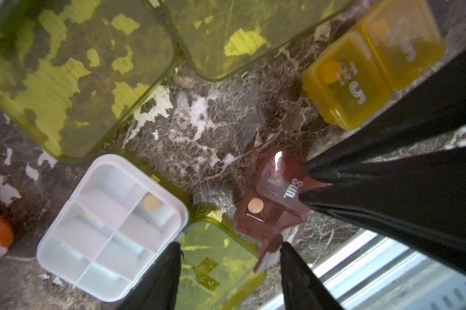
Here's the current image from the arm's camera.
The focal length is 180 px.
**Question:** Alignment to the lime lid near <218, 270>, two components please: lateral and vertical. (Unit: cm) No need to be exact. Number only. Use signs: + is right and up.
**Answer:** -1, -6

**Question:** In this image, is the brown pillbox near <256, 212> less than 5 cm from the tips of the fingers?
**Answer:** Yes.

